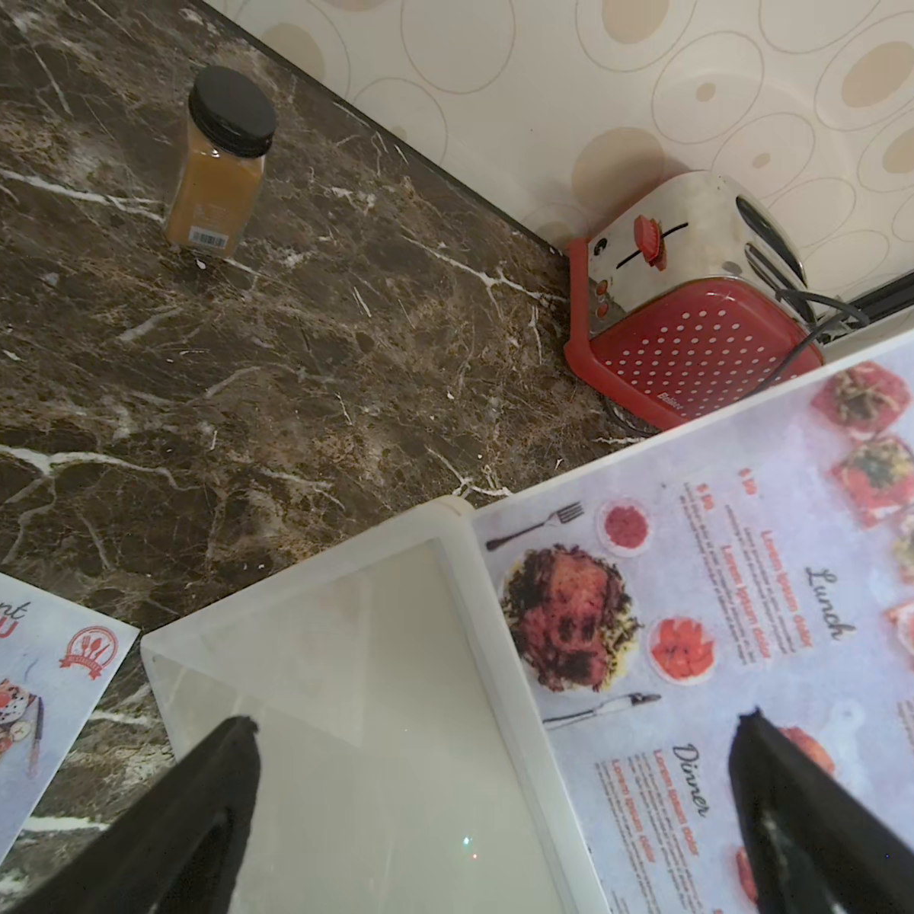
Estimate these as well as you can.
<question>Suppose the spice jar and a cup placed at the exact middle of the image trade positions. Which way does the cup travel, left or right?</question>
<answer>Left</answer>
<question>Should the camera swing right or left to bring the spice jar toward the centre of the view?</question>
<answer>Left</answer>
